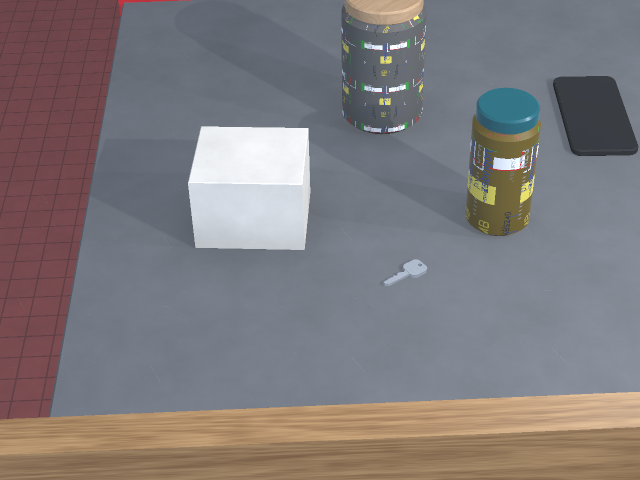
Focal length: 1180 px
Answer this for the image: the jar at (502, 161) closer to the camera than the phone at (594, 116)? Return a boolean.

True

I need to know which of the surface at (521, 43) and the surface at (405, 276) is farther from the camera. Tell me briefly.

Looks like the surface at (521, 43).

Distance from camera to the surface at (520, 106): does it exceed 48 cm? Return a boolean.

True

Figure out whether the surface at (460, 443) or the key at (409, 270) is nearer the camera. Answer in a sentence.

The surface at (460, 443) is the nearer one.

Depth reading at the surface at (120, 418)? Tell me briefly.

51.1 cm or so.

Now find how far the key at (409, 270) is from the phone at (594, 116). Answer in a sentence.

My estimate is 31.7 cm.

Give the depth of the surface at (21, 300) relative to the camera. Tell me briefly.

Approximately 242.0 cm.

